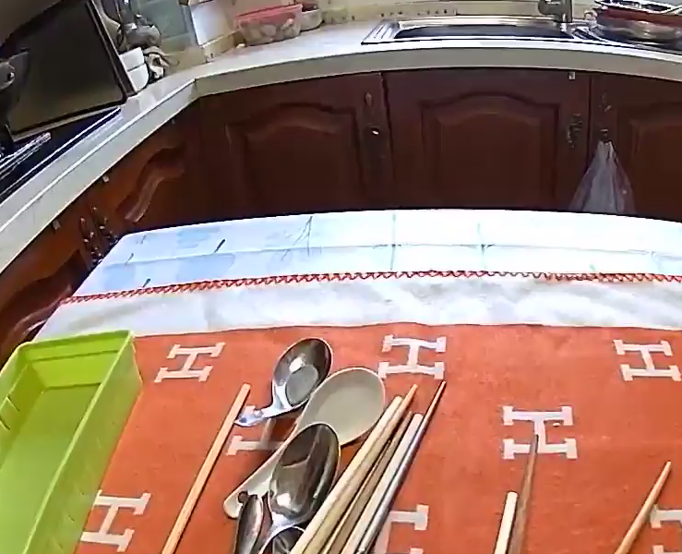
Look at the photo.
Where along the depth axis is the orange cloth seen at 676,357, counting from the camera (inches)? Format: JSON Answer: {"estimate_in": 14.3}
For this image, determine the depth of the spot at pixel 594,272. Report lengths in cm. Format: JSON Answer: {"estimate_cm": 47.1}
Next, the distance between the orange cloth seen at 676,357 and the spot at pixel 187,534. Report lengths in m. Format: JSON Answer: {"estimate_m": 0.359}
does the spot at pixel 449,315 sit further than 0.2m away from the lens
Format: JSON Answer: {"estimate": true}
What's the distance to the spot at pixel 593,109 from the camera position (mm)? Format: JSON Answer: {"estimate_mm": 923}
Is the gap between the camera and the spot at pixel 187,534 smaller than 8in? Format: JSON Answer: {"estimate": false}
